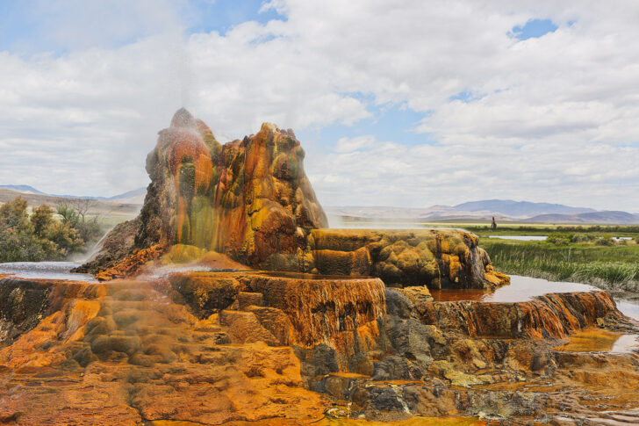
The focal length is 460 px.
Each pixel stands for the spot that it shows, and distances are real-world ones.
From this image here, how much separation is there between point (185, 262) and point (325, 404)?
728cm

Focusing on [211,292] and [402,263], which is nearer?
[211,292]

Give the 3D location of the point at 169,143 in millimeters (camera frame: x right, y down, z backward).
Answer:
(-4976, -2306, -15430)

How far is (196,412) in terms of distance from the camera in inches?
285

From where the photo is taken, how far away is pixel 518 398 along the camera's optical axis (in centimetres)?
784

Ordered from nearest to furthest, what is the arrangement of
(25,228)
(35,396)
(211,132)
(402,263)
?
1. (35,396)
2. (402,263)
3. (211,132)
4. (25,228)

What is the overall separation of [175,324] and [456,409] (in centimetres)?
582

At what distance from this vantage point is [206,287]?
1023 centimetres

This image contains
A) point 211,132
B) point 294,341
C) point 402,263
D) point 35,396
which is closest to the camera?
point 35,396

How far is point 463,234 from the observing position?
14.3 metres

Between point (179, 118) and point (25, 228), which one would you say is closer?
point (179, 118)

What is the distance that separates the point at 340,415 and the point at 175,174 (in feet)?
32.0

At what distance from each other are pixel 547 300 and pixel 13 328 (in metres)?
12.9

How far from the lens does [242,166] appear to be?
14773 mm

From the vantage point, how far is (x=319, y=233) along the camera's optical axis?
13938mm

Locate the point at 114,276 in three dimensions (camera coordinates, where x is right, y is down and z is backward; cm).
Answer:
(-566, 174, -1281)

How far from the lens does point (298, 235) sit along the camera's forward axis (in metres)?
13.8

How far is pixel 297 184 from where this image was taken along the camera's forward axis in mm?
14766

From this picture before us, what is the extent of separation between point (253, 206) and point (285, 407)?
7254 mm

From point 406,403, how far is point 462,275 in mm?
7096

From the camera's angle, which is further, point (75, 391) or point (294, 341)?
point (294, 341)

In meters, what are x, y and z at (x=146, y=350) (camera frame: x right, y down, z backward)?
(-3.27, 2.58, -8.76)

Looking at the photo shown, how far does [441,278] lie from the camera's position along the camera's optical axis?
543 inches
